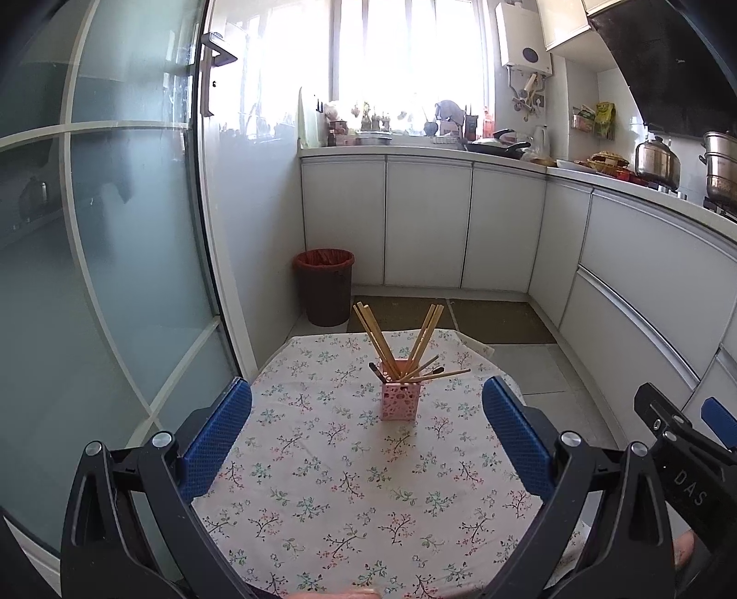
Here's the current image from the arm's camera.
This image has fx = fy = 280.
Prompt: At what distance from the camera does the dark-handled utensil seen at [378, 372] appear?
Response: 50.3 cm.

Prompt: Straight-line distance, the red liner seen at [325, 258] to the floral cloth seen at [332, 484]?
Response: 109.5 cm.

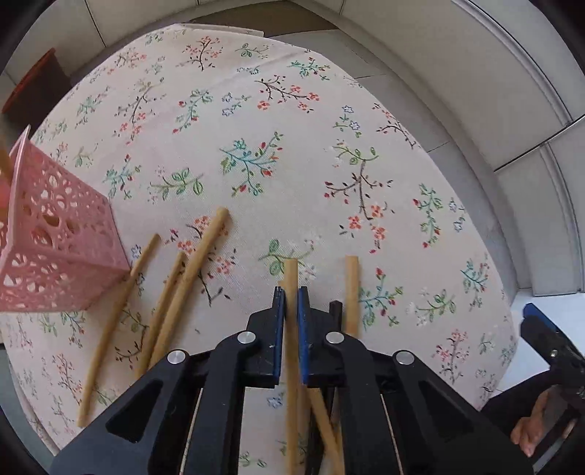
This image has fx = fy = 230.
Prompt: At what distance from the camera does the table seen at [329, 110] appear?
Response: 16.8 cm.

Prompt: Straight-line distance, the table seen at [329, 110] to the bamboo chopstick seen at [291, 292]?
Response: 15.0 cm.

